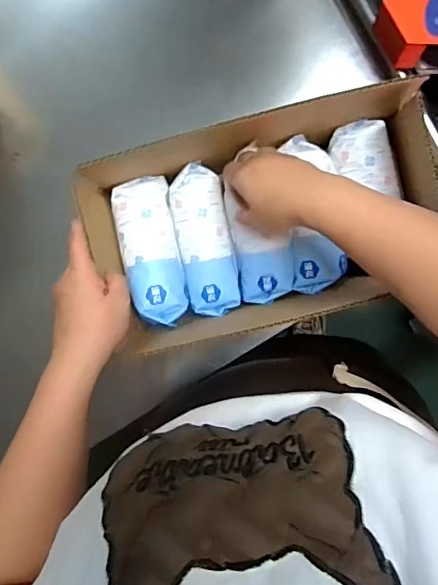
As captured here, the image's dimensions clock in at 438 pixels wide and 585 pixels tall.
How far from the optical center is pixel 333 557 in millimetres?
216

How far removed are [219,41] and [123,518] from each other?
0.65m

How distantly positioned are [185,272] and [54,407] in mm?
205

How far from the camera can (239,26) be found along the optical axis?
0.68 metres

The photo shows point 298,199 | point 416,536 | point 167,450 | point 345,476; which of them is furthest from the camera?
point 298,199

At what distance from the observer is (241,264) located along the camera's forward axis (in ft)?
1.80

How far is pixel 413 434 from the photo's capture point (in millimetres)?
274

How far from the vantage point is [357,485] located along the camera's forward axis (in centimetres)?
23.9

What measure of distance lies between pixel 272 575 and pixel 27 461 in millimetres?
253

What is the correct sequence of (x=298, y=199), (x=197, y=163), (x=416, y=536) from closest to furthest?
(x=416, y=536), (x=298, y=199), (x=197, y=163)

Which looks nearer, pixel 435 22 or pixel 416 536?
pixel 416 536

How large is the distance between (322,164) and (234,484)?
0.37 meters

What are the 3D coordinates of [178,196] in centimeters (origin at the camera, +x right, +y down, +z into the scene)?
(-4.3, -10.4, 53.1)

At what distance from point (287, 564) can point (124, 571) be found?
77 mm

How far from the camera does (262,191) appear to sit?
424 millimetres

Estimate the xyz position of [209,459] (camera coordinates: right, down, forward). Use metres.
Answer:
(-0.005, 0.094, 0.274)

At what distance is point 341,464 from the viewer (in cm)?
25.1

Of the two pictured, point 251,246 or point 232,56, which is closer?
point 251,246

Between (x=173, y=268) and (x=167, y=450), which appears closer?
(x=167, y=450)

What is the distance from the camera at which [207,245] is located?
53.4 centimetres

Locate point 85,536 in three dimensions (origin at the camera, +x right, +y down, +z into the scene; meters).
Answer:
(-0.069, 0.127, 0.254)

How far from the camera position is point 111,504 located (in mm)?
263

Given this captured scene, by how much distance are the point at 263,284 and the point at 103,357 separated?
197 millimetres
